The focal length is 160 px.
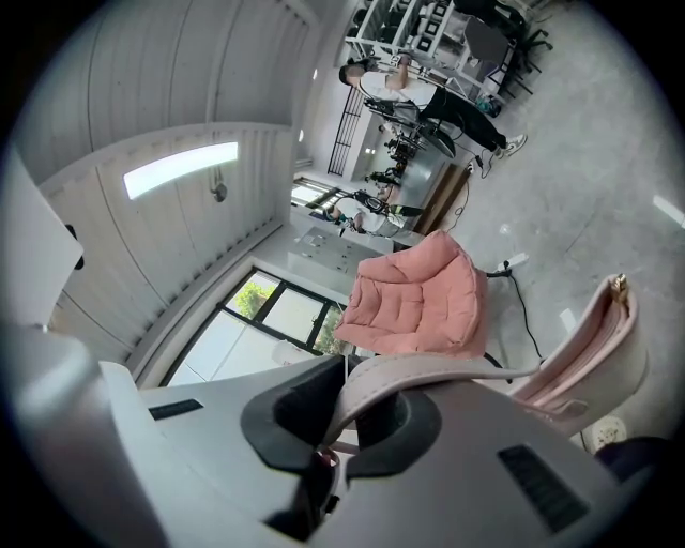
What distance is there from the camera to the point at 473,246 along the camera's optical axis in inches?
50.30

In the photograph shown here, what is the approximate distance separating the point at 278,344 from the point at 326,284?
1.236 metres

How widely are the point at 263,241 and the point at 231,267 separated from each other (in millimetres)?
862

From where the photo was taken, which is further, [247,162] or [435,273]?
[247,162]

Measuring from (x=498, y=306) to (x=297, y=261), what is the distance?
2463mm

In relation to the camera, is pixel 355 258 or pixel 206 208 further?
pixel 355 258

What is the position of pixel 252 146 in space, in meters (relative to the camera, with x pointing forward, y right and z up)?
(1.841, -1.440, 1.991)

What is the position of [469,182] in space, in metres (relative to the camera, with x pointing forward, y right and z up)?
(1.610, 1.556, 1.220)

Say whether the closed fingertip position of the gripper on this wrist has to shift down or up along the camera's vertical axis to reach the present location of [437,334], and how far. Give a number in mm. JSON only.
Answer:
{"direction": "down", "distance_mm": 177}

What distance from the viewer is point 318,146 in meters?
5.761

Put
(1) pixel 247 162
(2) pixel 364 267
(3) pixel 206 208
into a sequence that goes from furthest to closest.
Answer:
(1) pixel 247 162
(3) pixel 206 208
(2) pixel 364 267

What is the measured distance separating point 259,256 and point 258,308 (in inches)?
37.52

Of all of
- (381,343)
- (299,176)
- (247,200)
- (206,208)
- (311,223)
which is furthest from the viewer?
(299,176)

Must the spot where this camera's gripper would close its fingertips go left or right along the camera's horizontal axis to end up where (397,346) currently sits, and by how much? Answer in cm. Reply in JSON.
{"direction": "right", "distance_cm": 23.7}

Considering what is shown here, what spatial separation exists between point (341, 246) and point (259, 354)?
2.142 metres

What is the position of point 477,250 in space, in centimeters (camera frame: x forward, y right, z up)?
(119.7, 114.7, 23.7)

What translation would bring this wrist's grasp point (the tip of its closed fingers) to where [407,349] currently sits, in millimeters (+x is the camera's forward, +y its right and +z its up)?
(500, 249, -238)

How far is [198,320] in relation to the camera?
1.854 meters

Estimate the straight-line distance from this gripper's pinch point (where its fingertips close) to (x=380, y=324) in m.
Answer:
1.008

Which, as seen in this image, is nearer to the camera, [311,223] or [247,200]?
[247,200]

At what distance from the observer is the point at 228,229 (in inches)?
88.13

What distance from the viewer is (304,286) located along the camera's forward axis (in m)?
2.836

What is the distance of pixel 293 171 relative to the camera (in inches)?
111.09

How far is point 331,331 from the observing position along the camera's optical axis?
2.582m

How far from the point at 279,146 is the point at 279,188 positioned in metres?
0.853

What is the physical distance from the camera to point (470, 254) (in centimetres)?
129.1

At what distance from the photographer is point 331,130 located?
204.19 inches
